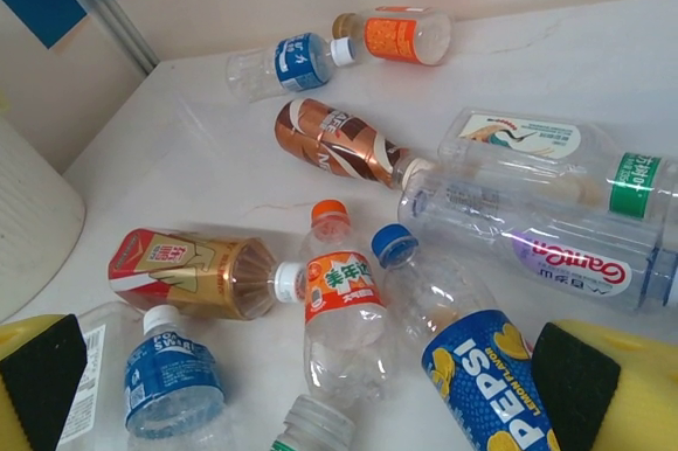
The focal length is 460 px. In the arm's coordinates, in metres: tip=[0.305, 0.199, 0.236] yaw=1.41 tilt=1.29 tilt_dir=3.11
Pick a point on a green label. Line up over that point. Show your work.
Green label: at (637, 170)
Going straight down, the gripper lands: below the picture
Gap right in the picture: about 0.145 m
Gap up in the picture: about 0.159 m
Picture right, in the arm's axes = (cos(yaw), sin(yaw)) = (cos(1.41), sin(1.41)) = (0.160, 0.987)
Picture up, in the arm's axes = (-sin(yaw), cos(yaw)) = (-0.987, 0.160)
Move = gap right * picture right + gap up * picture up = 0.145 * (0.160, 0.987) + 0.159 * (-0.987, 0.160) = (-0.134, 0.169) m
New position = tip + move = (0.305, 0.199) + (-0.134, 0.169) = (0.171, 0.368) m
Distance to move = sqrt((-0.134)^2 + 0.169^2) = 0.216 m
Lined up already (within 0.02 m)? 0.216 >= 0.02, so no
